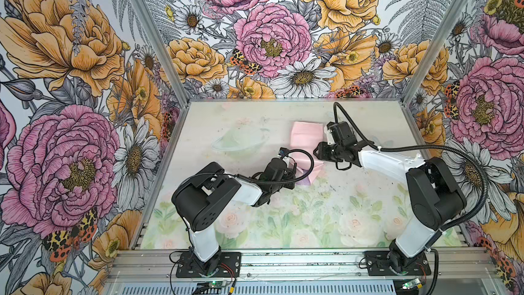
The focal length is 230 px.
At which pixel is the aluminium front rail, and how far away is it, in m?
(125, 266), 0.765 m
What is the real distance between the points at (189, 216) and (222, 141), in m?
0.618
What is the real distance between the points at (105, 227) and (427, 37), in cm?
141.1
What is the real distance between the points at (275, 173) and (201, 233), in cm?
26.9
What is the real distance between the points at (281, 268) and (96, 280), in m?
0.550
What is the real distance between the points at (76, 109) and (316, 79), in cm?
93.6
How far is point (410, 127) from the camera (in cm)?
114.4
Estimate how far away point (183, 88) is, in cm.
122.8
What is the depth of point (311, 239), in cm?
80.8
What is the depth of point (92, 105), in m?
0.683
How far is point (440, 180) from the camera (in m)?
0.526
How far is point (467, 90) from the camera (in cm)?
87.0
